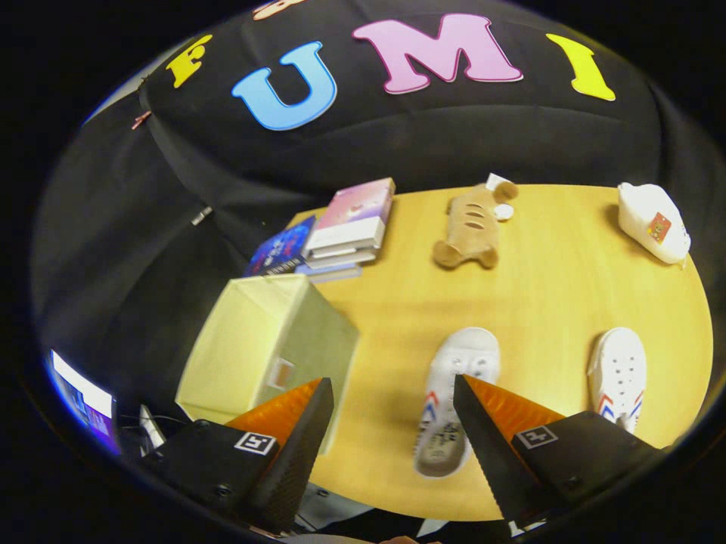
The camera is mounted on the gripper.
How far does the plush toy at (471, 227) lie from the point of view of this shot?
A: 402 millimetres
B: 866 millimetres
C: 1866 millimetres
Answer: A
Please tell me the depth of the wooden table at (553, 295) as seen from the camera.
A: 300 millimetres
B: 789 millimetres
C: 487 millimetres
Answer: A
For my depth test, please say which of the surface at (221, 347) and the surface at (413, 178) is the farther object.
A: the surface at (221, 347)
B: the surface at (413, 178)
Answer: B
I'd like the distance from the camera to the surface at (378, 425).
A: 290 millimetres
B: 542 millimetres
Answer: A
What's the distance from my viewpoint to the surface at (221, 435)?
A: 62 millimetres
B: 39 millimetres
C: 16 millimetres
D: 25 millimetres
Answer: A
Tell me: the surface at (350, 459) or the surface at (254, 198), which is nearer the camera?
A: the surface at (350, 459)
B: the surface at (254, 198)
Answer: A
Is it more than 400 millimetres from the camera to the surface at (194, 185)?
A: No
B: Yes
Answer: B
